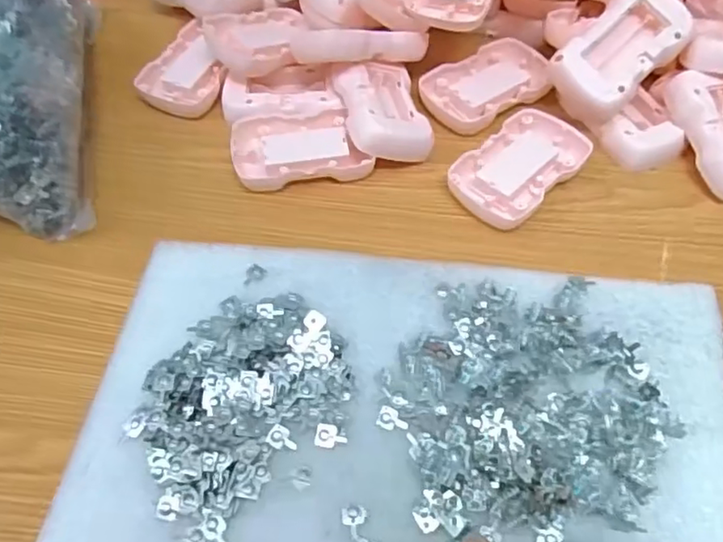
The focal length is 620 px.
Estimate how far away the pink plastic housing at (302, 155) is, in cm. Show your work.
Endpoints: (234, 171), (375, 158)
Real size ≈ 8.8 cm
Size in pixels = sqrt((375 - 234)^2 + (171 - 158)^2) = 142 px
Depth = focal length * real size / size in pixels = 620 * 8.8 / 142 = 38.4 cm
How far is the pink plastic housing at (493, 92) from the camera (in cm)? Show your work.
Endpoints: (431, 113), (541, 54)
Real size ≈ 8.4 cm
Size in pixels = sqrt((541 - 431)^2 + (113 - 54)^2) = 125 px
Depth = focal length * real size / size in pixels = 620 * 8.4 / 125 = 41.7 cm
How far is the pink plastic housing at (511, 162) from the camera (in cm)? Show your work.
Endpoints: (469, 211), (565, 121)
Real size ≈ 8.0 cm
Size in pixels = sqrt((565 - 469)^2 + (211 - 121)^2) = 132 px
Depth = focal length * real size / size in pixels = 620 * 8.0 / 132 = 37.6 cm
